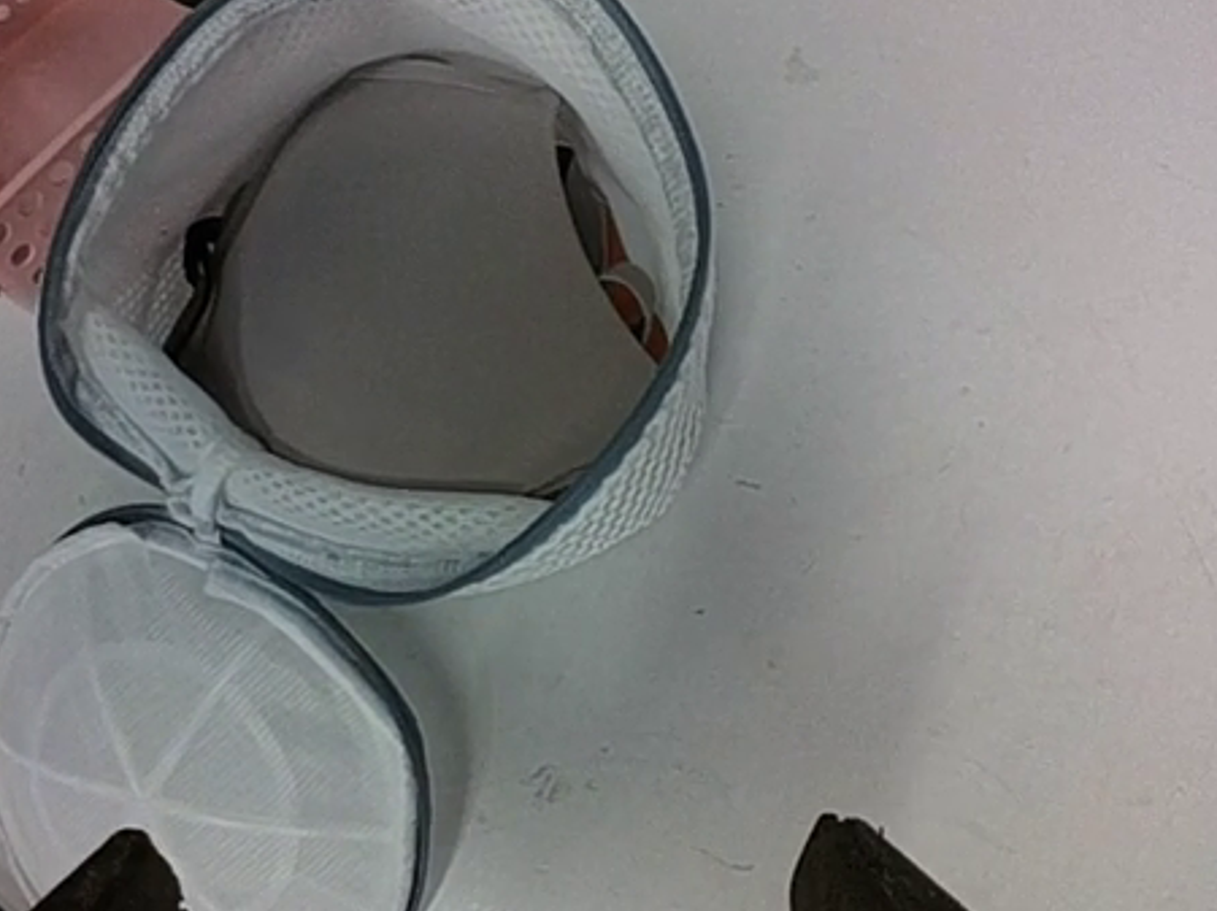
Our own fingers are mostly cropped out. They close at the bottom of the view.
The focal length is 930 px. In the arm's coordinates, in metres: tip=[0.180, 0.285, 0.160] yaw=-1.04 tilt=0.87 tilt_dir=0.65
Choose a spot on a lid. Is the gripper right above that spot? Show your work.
Lid: pixel (171, 696)
Going straight down, the gripper lands at: (575, 827)
Gap right in the image ≈ -0.104 m
Gap up in the image ≈ 0.034 m
Image right, in the arm's axes = (cos(yaw), sin(yaw)) = (cos(-1.04), sin(-1.04)) = (0.506, -0.862)
Image up, in the arm's axes = (-sin(yaw), cos(yaw)) = (0.862, 0.506)
Move = gap right × image right + gap up × image up = -0.104 × (0.506, -0.862) + 0.034 × (0.862, 0.506) = (-0.023, 0.107) m
Goal = tip + move = (0.180, 0.285) + (-0.023, 0.107) = (0.157, 0.392) m
Distance to move = √((-0.023)² + 0.107²) = 0.109 m
Lined up (within 0.02 m)? 0.109 ≥ 0.02, so no
